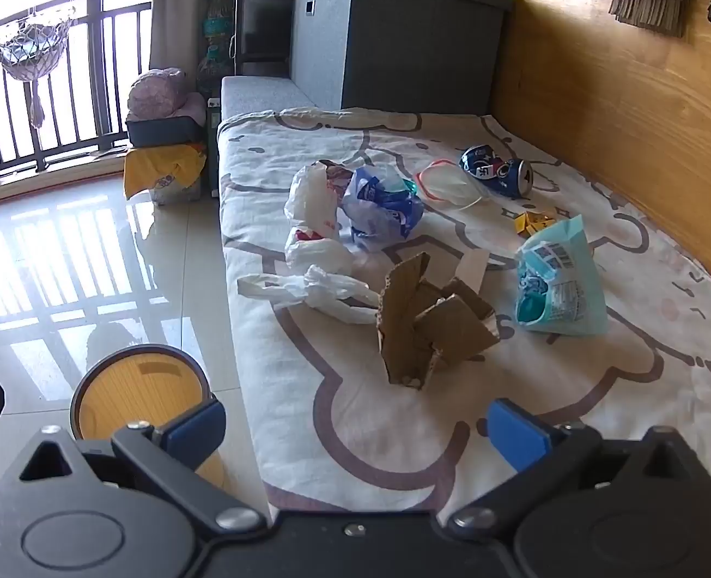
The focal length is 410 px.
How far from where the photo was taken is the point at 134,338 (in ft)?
3.331

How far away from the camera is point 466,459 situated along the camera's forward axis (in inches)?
8.99

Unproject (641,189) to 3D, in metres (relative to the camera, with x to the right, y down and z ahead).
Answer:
(0.467, -0.167, 0.530)

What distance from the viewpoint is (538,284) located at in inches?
12.19

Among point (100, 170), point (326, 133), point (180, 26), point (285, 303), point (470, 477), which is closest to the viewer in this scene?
point (470, 477)

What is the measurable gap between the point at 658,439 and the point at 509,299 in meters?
0.302

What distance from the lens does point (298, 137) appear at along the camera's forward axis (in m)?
0.674

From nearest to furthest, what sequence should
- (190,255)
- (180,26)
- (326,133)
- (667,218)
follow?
(667,218), (326,133), (190,255), (180,26)

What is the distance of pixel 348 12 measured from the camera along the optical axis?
25.38 inches

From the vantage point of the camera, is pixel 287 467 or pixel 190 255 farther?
pixel 190 255

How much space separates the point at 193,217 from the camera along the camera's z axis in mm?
1548

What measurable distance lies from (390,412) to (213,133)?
1553 millimetres

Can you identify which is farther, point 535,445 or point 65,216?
point 65,216

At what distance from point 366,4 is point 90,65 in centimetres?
182.3

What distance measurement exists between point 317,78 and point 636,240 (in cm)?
79.9

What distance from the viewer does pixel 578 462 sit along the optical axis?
2.62 inches

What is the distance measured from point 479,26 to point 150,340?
3.720 ft

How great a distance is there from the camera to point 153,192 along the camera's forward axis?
1.526 m

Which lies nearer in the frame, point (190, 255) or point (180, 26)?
point (190, 255)

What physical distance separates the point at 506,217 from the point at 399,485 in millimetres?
396

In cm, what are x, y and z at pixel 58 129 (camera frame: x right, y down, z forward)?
(-168.0, -91.6, 171.0)

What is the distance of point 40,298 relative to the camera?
1.102m

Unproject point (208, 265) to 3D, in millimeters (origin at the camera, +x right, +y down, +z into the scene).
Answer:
(-492, -82, 1297)
